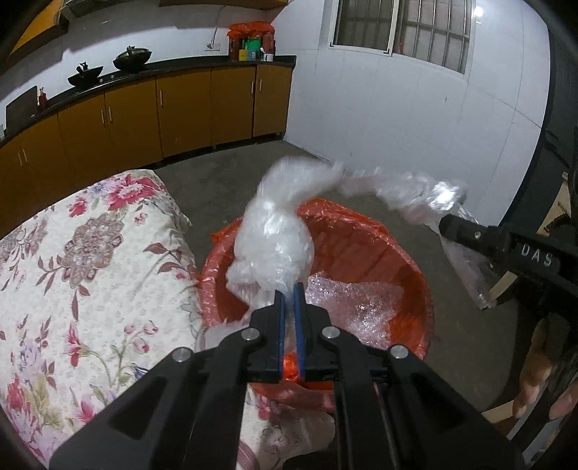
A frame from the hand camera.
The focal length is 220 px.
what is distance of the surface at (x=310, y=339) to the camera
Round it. 3in.
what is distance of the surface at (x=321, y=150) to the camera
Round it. 69in.
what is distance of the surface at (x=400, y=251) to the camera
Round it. 12in.
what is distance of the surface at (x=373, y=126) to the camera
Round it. 51in.
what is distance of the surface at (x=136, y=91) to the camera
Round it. 38in.
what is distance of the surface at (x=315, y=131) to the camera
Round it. 67in.
